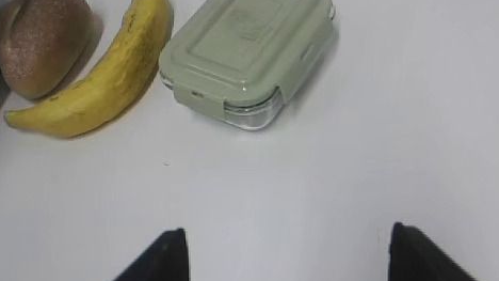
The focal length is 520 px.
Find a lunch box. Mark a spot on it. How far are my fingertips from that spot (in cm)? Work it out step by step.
Where the fingertips would meet: at (287, 265), depth ≈ 12.1 cm
Lunch box: at (248, 41), depth ≈ 40.1 cm
Forward = object depth − fingertip depth = 40.1 − 12.1 = 28.0 cm
Right of the fingertips ≈ -3.2 cm
Down from the fingertips ≈ -11.3 cm
Straight-line distance = √(forward² + right² + down²) = √(28.0² + (-3.2)² + (-11.3)²) = 30.4 cm
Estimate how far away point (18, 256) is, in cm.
37.8
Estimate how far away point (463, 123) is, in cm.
41.3
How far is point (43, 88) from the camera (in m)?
0.44
